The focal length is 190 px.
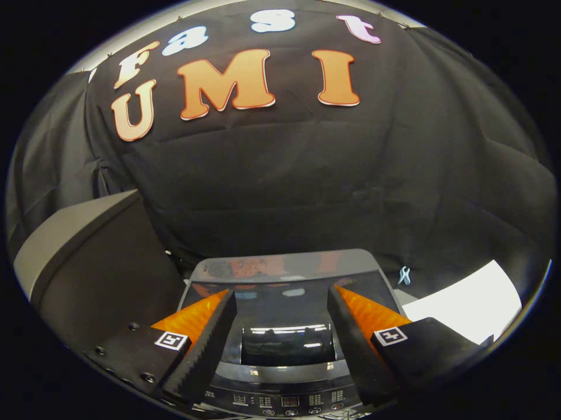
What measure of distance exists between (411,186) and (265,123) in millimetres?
663

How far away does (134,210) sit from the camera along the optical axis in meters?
0.272

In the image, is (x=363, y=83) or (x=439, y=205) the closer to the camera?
(x=363, y=83)

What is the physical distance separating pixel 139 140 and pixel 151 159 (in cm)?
13.9

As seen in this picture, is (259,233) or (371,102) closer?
(371,102)

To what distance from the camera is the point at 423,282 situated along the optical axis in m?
0.891

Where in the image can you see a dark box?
[94, 274]

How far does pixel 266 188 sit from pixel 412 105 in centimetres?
74.0

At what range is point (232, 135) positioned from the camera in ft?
2.124

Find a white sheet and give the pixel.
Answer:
[465,306]

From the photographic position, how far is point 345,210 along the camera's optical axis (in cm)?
75.3

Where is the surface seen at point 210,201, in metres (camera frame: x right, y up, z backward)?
(-0.301, 0.044, -0.790)

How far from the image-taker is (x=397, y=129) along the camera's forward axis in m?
0.588

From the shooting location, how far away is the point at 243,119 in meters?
0.618

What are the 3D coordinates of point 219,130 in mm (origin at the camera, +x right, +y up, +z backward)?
(-229, 347, -641)

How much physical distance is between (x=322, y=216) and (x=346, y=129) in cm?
40.1

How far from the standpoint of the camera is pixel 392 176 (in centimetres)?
67.7

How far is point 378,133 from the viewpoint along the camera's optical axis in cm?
59.8

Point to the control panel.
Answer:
(281,401)
